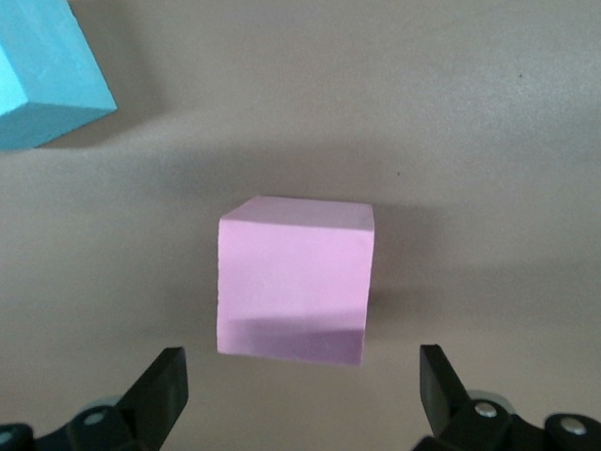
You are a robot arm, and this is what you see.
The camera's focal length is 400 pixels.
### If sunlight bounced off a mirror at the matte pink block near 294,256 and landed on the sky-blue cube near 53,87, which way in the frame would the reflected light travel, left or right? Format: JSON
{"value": "left"}

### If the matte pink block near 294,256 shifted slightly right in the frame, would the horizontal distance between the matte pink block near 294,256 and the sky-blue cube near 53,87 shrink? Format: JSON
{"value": "no"}

